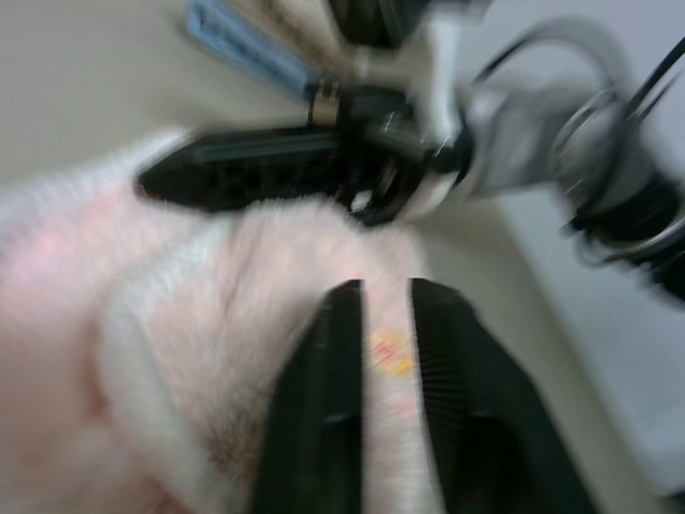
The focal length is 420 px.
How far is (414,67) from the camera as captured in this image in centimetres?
15.9

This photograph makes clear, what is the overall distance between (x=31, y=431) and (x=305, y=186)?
11.4cm

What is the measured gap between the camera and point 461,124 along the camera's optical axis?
18.3cm

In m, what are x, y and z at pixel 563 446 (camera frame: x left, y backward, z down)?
(-0.032, -0.060, 0.027)

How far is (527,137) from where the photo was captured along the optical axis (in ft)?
0.68

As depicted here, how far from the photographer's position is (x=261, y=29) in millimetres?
324

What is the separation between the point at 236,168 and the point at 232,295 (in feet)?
0.19

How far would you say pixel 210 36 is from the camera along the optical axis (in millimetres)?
330

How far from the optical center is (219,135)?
0.15 m

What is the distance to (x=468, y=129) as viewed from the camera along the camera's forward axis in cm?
18.6

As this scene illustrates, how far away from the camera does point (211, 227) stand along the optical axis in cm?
12.5

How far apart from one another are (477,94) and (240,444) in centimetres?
17.4

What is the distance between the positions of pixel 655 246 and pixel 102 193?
0.28m

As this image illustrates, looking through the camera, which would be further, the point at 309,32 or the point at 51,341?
the point at 309,32

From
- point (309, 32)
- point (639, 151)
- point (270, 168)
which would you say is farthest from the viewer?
point (309, 32)

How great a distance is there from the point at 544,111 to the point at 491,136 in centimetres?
3.5

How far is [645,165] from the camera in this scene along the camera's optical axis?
0.747ft

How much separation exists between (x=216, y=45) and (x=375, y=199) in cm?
23.7

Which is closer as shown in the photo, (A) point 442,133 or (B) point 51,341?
(B) point 51,341

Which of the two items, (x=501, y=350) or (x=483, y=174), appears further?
(x=483, y=174)

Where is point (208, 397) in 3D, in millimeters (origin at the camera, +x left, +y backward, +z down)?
(27, -84, 28)

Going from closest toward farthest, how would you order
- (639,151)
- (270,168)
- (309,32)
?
(270,168) → (639,151) → (309,32)

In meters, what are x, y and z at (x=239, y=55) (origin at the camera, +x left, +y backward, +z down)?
(0.082, -0.336, -0.164)
